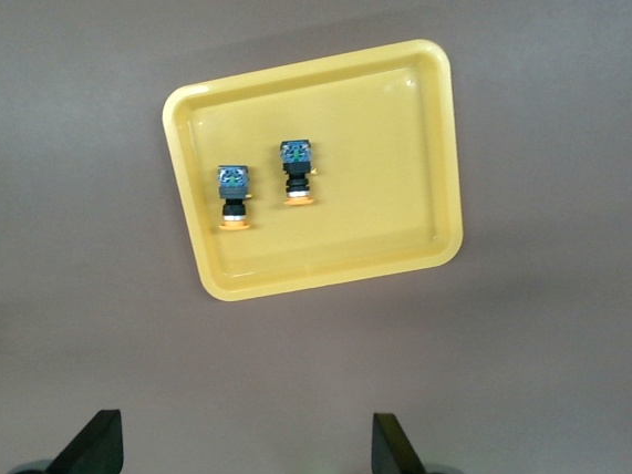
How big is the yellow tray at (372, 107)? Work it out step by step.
Physical size ≈ 33.5 cm
Edges: (181, 196), (454, 147)
Size in pixels = √((454 - 181)² + (196 - 147)²) = 277 px
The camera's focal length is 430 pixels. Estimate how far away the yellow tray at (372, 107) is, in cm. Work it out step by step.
Distance from the camera = focal length · physical size / size in pixels = 430 · 33.5 / 277 = 52.0 cm
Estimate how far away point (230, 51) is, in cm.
50.2
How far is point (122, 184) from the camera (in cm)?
54.7
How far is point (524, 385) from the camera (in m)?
0.610
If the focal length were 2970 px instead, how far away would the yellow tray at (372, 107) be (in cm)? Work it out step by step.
Distance from the camera = focal length · physical size / size in pixels = 2970 · 33.5 / 277 = 359.2 cm
